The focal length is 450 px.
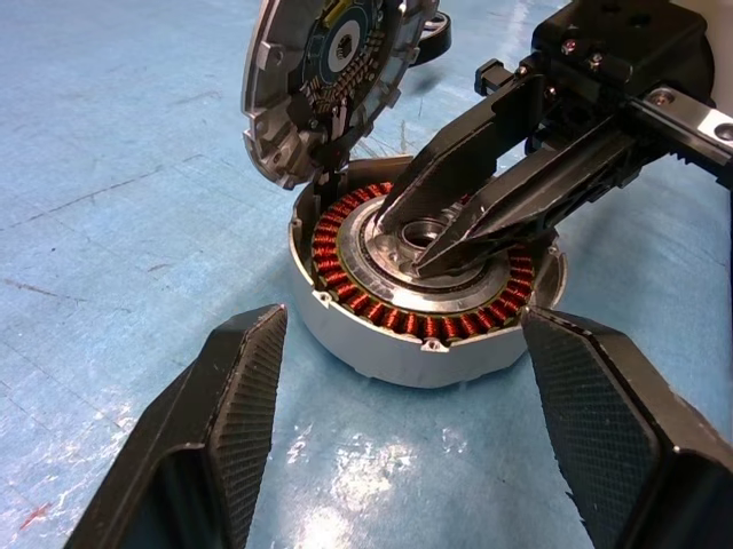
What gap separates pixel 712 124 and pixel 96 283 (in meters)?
0.191

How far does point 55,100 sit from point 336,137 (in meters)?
0.181

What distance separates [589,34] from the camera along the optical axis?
0.424ft

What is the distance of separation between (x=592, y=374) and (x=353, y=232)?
0.093 metres

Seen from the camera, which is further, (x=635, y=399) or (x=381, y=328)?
(x=381, y=328)

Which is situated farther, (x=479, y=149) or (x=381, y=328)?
(x=479, y=149)

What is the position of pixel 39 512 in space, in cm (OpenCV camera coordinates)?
(-8.0, 5.7, 10.8)

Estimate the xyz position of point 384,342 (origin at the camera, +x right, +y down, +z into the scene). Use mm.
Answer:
(4, 17, 120)

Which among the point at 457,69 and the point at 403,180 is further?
the point at 457,69

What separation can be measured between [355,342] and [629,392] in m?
0.073

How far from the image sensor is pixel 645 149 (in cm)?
13.6

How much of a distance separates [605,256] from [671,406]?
0.505ft

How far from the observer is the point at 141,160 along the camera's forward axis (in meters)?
0.208

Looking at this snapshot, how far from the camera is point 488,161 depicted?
156 mm

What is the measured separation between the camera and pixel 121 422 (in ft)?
0.410

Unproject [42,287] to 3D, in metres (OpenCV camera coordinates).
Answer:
(-0.112, 0.004, 0.153)

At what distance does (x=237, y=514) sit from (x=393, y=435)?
68 mm

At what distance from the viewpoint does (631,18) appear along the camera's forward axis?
0.417 ft

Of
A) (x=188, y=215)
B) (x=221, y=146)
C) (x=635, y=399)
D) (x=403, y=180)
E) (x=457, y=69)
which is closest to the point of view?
(x=635, y=399)

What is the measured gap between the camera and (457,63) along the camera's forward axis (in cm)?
33.3

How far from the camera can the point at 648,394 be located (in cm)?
6.5

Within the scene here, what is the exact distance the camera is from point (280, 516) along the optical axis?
0.114 meters

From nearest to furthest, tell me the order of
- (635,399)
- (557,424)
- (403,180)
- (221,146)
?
(635,399)
(557,424)
(403,180)
(221,146)
